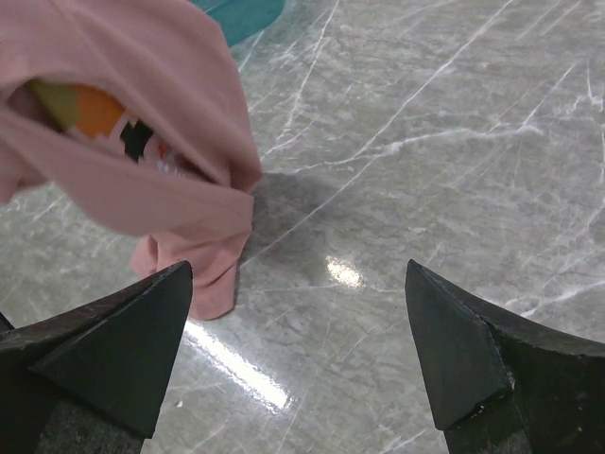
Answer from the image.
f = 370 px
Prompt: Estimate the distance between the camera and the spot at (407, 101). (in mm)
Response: 439 millimetres

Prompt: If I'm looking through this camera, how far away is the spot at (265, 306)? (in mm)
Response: 398 millimetres

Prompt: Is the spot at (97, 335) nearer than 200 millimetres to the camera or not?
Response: yes

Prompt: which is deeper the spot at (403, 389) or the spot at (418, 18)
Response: the spot at (418, 18)

